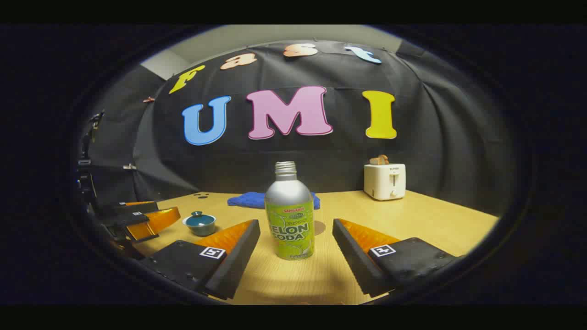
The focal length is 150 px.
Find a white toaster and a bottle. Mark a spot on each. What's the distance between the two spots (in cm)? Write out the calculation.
White toaster: pixel (384, 187), depth ≈ 50.2 cm
Bottle: pixel (288, 196), depth ≈ 18.3 cm
Gap across the image ≈ 36.7 cm
Depth gap = 50.2 − 18.3 = 31.9 cm
Straight-line distance = √(gap across the image² + depth gap²) = √(36.7² + 31.9²) = 48.6 cm
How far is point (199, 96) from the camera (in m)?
0.572
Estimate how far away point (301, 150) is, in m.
0.654
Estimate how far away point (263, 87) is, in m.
0.598
